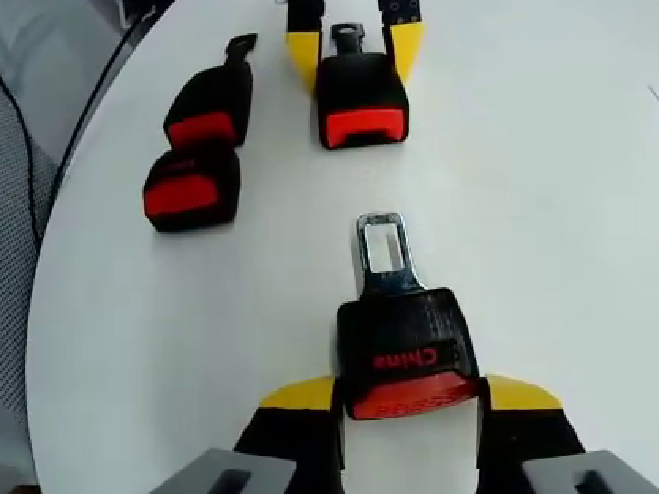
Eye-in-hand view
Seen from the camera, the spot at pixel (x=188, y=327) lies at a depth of 15.4cm.
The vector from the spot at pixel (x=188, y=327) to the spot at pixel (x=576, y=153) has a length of 25.7cm.
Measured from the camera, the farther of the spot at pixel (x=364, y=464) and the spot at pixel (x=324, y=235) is the spot at pixel (x=324, y=235).
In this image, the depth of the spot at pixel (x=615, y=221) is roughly 15.0cm.
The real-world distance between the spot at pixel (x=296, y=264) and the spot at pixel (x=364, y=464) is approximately 9.6cm.
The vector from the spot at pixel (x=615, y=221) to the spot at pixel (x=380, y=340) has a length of 16.4cm.
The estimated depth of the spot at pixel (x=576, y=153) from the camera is 17.6cm.
